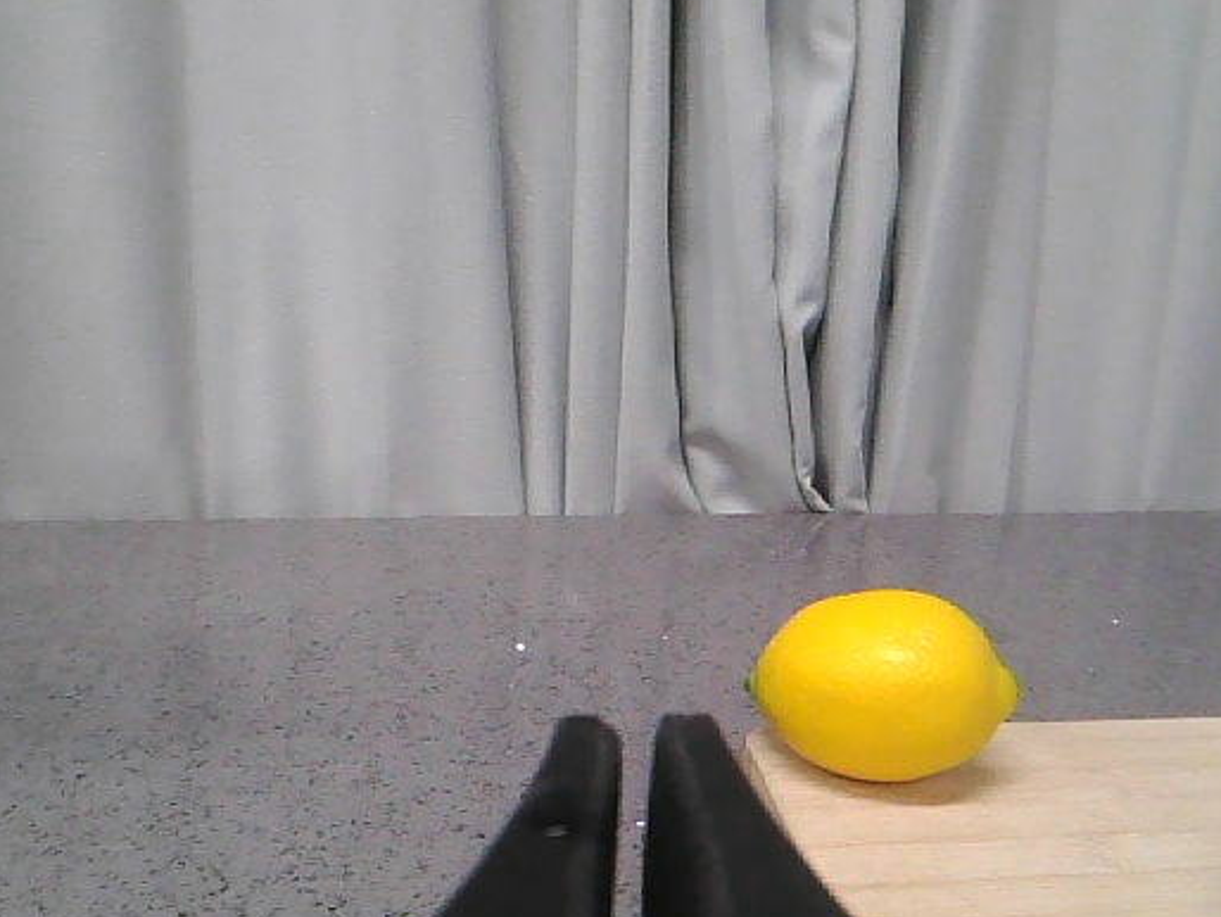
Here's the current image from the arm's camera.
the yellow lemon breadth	7.3 centimeters
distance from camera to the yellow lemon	38.8 centimeters
